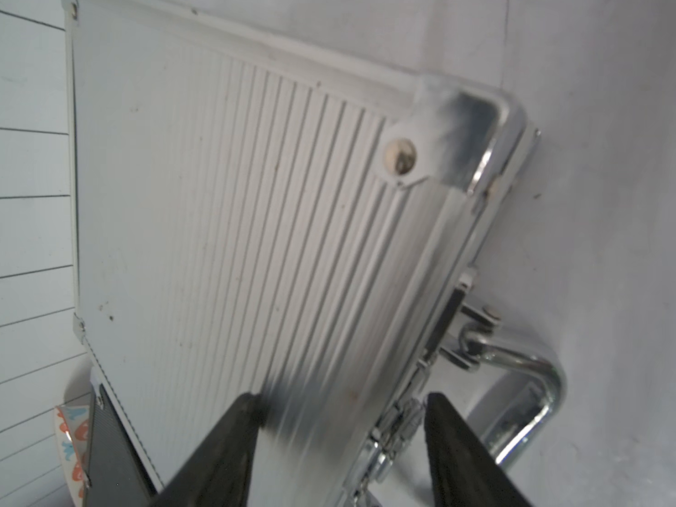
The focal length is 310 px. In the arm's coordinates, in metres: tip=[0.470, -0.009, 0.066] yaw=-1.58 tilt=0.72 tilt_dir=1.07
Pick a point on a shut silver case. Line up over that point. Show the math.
Shut silver case: pixel (225, 197)
Spot straight below the gripper: (348, 406)
Offset right in the picture ≈ -0.035 m
Offset up in the picture ≈ 0.060 m
Picture right, in the arm's axes = (cos(yaw), sin(yaw)) = (cos(-1.58), sin(-1.58)) = (-0.009, -1.000)
Picture up, in the arm's axes = (-sin(yaw), cos(yaw)) = (1.000, -0.009)
Move = offset right × picture right + offset up × picture up = -0.035 × (-0.009, -1.000) + 0.060 × (1.000, -0.009) = (0.060, 0.034) m
New position = tip + move = (0.470, -0.009) + (0.060, 0.034) = (0.530, 0.025) m
Length of the move = √(0.060² + 0.034²) = 0.069 m
Lined up before moving (within 0.02 m)? 0.069 ≥ 0.02, so no
